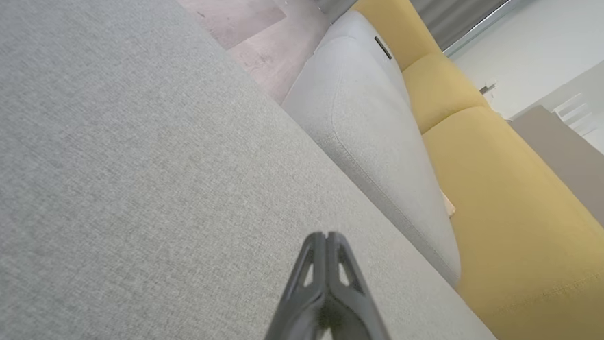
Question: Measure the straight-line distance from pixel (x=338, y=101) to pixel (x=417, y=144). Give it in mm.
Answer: 447 millimeters

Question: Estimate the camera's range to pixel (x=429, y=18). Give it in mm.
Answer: 3432 millimeters

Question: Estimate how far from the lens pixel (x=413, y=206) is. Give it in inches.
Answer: 28.6 inches

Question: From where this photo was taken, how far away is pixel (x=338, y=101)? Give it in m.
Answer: 0.786 meters

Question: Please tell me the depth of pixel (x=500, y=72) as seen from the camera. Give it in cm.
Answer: 231.1 centimeters

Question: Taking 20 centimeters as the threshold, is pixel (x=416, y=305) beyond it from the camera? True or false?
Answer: true

